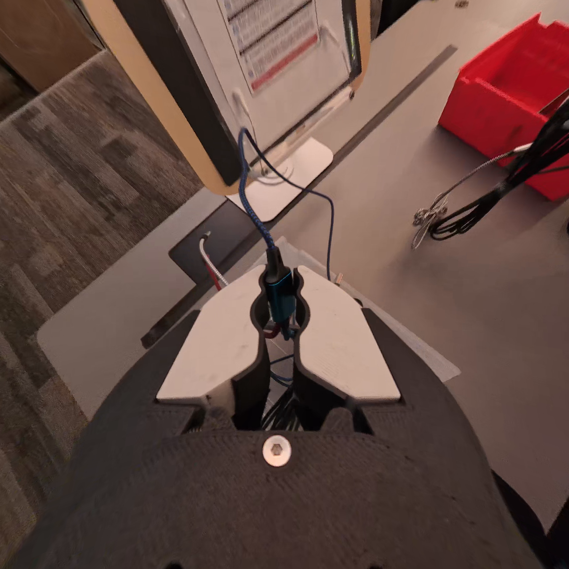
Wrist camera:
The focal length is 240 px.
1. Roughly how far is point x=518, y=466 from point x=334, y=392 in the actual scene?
~46.2 centimeters
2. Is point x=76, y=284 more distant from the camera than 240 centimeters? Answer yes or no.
no
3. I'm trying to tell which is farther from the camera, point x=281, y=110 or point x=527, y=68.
Point x=527, y=68, I'd say.
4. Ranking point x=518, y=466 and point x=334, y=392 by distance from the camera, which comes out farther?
Point x=518, y=466, I'd say.
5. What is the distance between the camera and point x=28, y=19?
About 150.8 centimeters from the camera.
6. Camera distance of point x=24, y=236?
Its depth is about 140.2 centimeters.
